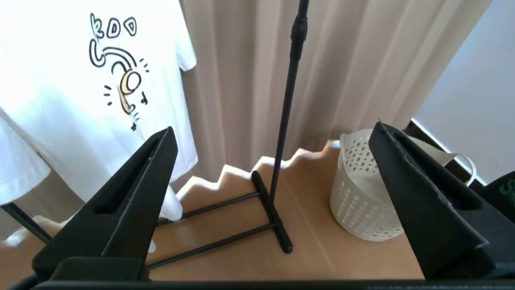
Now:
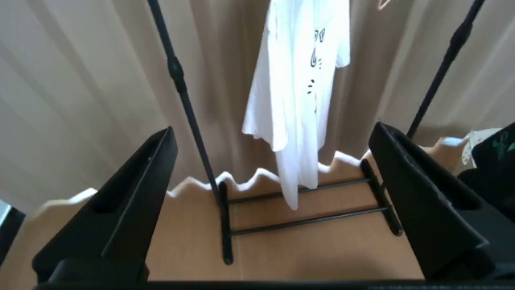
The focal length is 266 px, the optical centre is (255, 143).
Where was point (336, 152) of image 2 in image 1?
[225, 166]
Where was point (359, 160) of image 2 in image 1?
[249, 173]
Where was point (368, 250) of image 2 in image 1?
[259, 274]
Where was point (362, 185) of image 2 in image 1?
[253, 200]
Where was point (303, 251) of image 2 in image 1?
out of view
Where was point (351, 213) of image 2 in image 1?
[240, 235]
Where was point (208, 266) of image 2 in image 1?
out of view
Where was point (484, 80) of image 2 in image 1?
[353, 83]
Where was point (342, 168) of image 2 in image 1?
[232, 184]
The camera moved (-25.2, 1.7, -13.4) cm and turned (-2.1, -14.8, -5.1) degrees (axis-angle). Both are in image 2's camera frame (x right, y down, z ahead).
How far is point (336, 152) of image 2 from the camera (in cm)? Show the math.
Same point in image 1: (225, 166)
Lens distortion: small
Without the rotation = (225, 166) rotated by (2.1, 14.8, 5.1) degrees = (293, 157)
Disparity in x = 293 - 336 = -43 px
Pixels from centre = 293 - 255 = 38 px
Depth = (focal length × move right - pixels from centre × move ahead) / disparity = (266 × (-25.2) - 38 × (-13.4)) / (-43) = (-6703.2 - (-509.2)) / (-43) = -6194 / (-43) = 144.0 cm
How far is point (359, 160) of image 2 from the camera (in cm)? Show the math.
Same point in image 1: (249, 173)
Lens distortion: small
Without the rotation = (249, 173) rotated by (2.1, 14.8, 5.1) degrees = (316, 166)
Disparity in x = 316 - 359 = -43 px
Pixels from centre = 316 - 255 = 61 px
Depth = (focal length × move right - pixels from centre × move ahead) / disparity = (266 × (-25.2) - 61 × (-13.4)) / (-43) = (-6703.2 - (-817.4)) / (-43) = -5885.8 / (-43) = 136.9 cm
